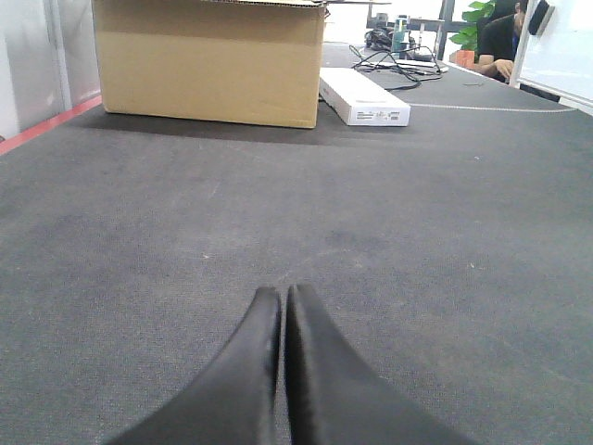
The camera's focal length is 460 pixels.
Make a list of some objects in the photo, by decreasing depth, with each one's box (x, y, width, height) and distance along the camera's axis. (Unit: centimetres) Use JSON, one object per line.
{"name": "black cable", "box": [349, 45, 93, 46], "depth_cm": 199.2}
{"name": "whiteboard", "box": [511, 0, 82, 107], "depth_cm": 146.6}
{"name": "white box", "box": [320, 68, 90, 58], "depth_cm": 106.3}
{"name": "brown cardboard box", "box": [93, 0, 232, 128], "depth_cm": 92.6}

